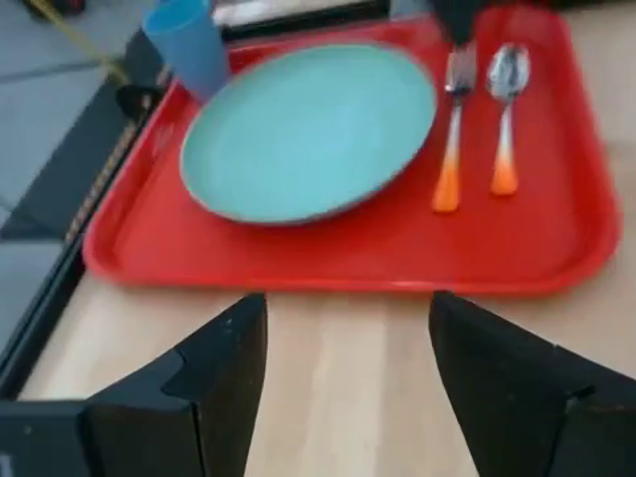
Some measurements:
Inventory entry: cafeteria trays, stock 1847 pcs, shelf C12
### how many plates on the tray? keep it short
one plate

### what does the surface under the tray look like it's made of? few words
light wood

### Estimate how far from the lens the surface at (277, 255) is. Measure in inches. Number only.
14

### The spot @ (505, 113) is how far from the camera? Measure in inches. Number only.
15

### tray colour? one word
red

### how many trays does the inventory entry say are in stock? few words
1847 pcs

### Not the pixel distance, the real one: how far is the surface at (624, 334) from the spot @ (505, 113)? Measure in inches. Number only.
8

